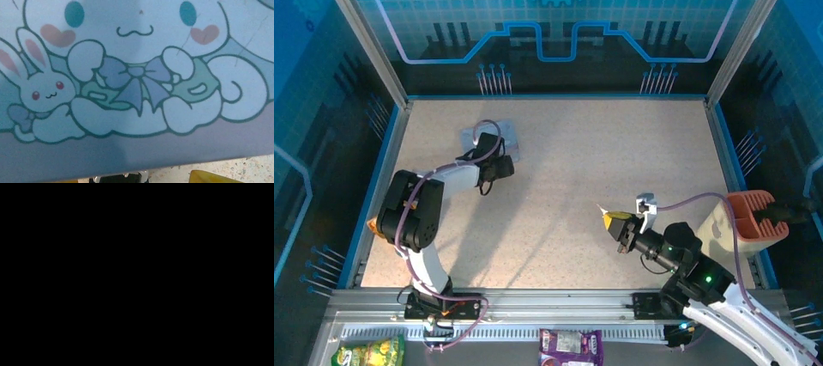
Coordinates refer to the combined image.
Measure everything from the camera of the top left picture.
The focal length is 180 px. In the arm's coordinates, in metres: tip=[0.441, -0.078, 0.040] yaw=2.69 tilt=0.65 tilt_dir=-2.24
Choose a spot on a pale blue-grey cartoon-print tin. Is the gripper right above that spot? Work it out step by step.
Pale blue-grey cartoon-print tin: pixel (130, 94)
Going straight down, the gripper lands at: (132, 179)
Offset right in the image ≈ -0.008 m
Offset up in the image ≈ 0.033 m
Image right, in the arm's axes = (cos(yaw), sin(yaw)) = (cos(2.69), sin(2.69)) = (-0.900, 0.436)
Image up, in the arm's axes = (-sin(yaw), cos(yaw)) = (-0.436, -0.900)
Move = offset right × image right + offset up × image up = -0.008 × (-0.900, 0.436) + 0.033 × (-0.436, -0.900) = (-0.007, -0.033) m
Goal = tip + move = (0.441, -0.078) + (-0.007, -0.033) = (0.434, -0.111) m
Distance to move = √((-0.007)² + (-0.033)²) = 0.034 m
Lined up (within 0.02 m)? 0.034 ≥ 0.02, so no
